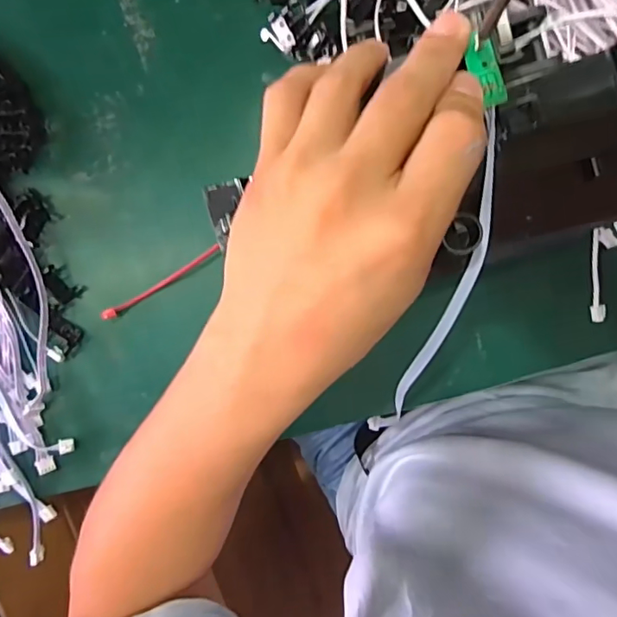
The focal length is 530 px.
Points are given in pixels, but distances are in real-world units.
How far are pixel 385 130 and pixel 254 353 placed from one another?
93 millimetres

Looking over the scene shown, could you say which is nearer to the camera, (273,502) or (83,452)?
(83,452)

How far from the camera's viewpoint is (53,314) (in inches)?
14.83

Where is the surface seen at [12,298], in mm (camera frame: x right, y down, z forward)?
(-213, -7, 379)

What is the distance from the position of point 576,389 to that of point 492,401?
7.4 centimetres

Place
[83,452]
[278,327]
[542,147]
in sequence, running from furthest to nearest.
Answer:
[83,452] > [542,147] > [278,327]

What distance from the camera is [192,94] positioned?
0.358m

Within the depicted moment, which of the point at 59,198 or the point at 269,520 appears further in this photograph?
the point at 269,520

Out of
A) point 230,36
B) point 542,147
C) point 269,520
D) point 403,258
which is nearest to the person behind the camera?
point 403,258

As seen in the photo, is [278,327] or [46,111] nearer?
[278,327]

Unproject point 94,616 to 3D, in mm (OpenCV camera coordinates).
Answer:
(-119, 171, 293)

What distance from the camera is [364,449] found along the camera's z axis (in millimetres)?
519

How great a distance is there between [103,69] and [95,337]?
18.8 centimetres

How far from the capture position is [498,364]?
358 millimetres

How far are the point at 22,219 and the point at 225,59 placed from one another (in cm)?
17.9

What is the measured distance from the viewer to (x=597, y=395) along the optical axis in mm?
451

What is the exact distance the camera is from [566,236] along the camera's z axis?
1.116 feet

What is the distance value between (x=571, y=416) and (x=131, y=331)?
337 mm

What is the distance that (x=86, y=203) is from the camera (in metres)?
0.373

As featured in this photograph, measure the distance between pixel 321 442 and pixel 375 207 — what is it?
0.452 m

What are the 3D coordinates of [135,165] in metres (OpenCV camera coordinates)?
(-0.121, -0.100, 0.368)

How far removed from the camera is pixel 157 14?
0.355 meters

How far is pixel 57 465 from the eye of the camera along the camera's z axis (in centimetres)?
39.5
